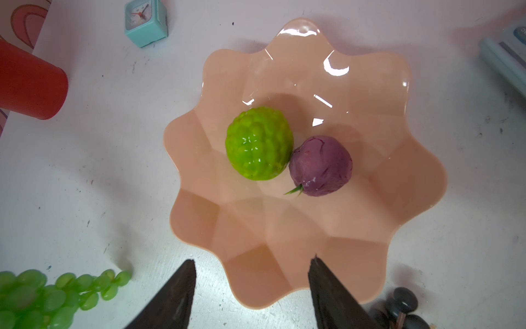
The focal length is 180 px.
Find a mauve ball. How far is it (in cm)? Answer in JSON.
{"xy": [320, 166], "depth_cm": 16.3}
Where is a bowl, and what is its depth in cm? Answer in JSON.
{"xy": [338, 95], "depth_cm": 19.5}
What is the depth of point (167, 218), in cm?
26.9
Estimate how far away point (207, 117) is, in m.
0.23
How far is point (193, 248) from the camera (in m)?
0.25
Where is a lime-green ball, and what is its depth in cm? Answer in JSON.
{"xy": [260, 138], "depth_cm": 17.2}
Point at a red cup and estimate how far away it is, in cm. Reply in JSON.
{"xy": [39, 102], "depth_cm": 33.5}
